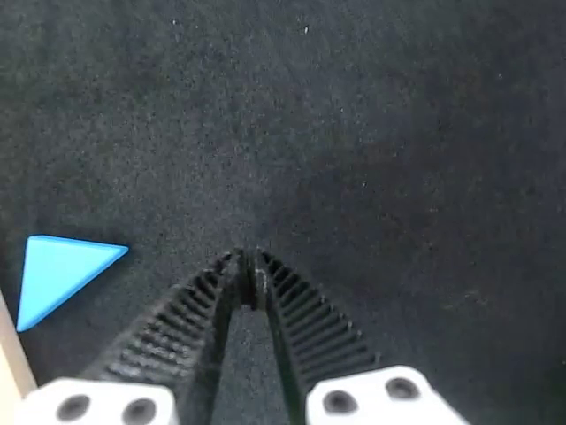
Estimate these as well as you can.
[request] The spot at pixel <172, 159> vs the spot at pixel <237, 258>, which is nearer the lens?
[reply] spot at pixel <237, 258>
[request] Checking: how far is the spot at pixel <141, 273> from my camera right now in millimetres? Just the number.
[reply] 146
[request] What's the z-distance of the spot at pixel <417, 312> from the camera in millimetres? Just the number.
[reply] 142
[request] What is the Euclidean distance between the spot at pixel <141, 273> and the spot at pixel <51, 374> in millimetres? Just the number.
[reply] 52
[request] Along the viewing direction, how far away is the spot at pixel <153, 284> in millimetres? Just the number.
[reply] 146
[request] The spot at pixel <51, 374> — depth in millimetres? Just the number.
[reply] 148
[request] How far is the spot at pixel <338, 221> from me, looking through this camera in millimetres? Just the number.
[reply] 142
